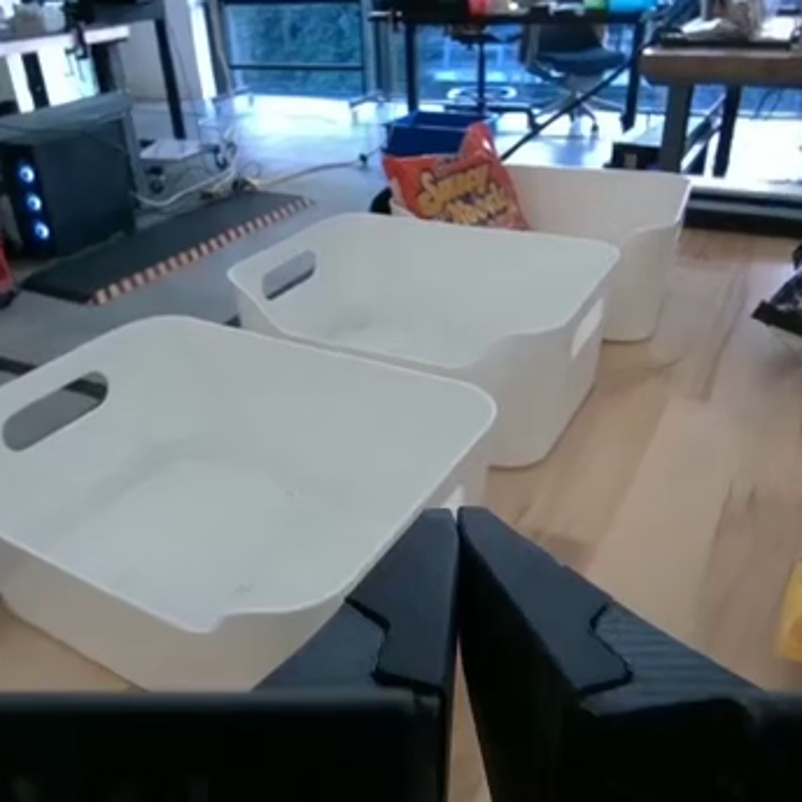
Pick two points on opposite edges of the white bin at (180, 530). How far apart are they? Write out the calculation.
Actual size ≈ 18.0 cm
Opposite edges: (10, 603), (401, 370)
Apparent size = √((401 − 10)² + (603 − 370)²) = 455 px
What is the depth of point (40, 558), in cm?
25.6
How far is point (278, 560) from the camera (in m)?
0.328
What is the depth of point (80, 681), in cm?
28.0
